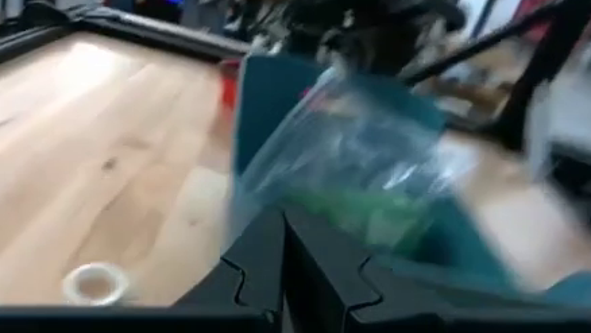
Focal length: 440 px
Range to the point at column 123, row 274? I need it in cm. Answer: That's 28.7 cm.
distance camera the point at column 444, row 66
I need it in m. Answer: Depth: 0.726 m.
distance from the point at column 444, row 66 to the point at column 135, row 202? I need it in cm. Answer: About 55.9 cm, straight-line.
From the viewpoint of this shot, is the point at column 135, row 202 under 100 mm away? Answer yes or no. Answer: No
